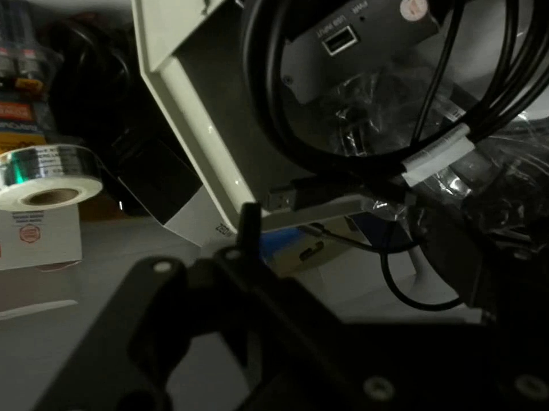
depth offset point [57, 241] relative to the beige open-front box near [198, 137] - 11.6 cm
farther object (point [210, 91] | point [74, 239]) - Point [74, 239]
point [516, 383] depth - 6.9 cm
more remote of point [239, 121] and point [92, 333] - Point [239, 121]
